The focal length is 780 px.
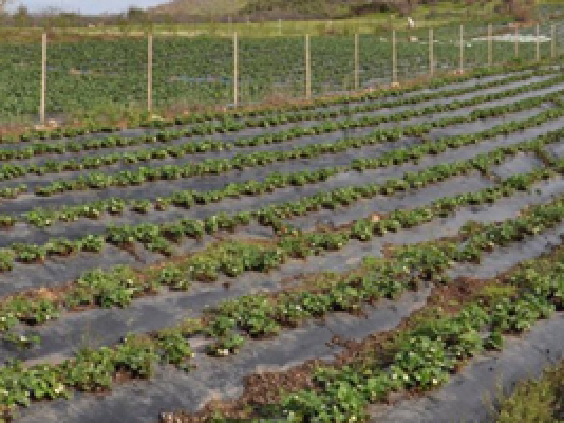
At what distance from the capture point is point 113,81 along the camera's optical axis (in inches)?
1305

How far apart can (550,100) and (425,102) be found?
4.77 meters

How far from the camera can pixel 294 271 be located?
11.5 m

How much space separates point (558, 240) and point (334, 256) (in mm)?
4584

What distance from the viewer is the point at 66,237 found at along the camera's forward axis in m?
12.0

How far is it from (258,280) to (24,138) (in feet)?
34.7

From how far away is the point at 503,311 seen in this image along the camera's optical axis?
937cm

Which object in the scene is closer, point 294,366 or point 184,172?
point 294,366

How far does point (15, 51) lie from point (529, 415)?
131ft

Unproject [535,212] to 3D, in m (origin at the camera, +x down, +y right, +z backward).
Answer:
(0.00, 4.77, -15.02)

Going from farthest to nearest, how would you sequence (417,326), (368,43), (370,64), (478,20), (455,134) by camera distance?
(478,20) → (368,43) → (370,64) → (455,134) → (417,326)

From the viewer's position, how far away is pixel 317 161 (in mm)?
18456

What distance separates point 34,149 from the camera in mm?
17377

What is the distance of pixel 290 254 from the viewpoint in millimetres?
11860

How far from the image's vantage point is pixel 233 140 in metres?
19.6

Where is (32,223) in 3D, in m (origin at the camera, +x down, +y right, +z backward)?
(0.18, -3.96, -12.15)

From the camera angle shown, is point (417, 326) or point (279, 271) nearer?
point (417, 326)

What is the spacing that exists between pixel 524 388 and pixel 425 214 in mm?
6932

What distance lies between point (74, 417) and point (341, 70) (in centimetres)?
3551

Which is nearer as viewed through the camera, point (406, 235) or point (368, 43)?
point (406, 235)

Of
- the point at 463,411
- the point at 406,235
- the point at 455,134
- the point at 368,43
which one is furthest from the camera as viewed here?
the point at 368,43

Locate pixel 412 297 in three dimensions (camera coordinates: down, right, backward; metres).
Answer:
(1.14, 1.75, -10.71)

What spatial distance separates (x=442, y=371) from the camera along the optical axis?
306 inches
